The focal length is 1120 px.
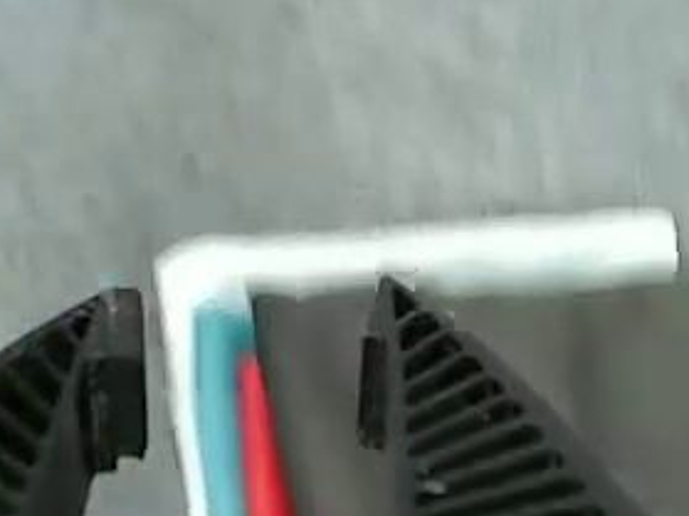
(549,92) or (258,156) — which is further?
(549,92)

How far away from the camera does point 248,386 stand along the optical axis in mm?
290

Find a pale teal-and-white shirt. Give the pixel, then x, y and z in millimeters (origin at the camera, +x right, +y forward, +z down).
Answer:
(416, 260), at (21, 338, 1)

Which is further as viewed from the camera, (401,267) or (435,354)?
(401,267)

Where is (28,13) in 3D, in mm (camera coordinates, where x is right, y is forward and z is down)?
(-87, 298, -67)

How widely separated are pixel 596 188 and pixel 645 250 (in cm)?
2.5

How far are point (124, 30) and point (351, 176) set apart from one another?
0.081m

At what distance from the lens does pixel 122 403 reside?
12.2 centimetres

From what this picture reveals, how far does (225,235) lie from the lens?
31.2cm

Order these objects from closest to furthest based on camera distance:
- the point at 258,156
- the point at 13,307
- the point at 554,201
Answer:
the point at 13,307 → the point at 258,156 → the point at 554,201

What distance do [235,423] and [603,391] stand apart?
0.371 feet

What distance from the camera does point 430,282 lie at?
33.7cm

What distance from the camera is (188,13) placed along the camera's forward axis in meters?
0.324

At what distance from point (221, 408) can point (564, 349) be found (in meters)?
0.107

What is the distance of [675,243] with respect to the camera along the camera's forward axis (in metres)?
0.397

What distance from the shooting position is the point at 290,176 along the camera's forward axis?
0.328 meters

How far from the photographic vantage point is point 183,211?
12.09 inches

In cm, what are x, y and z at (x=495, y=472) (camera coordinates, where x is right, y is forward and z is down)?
(1.3, 10.2, 1.8)
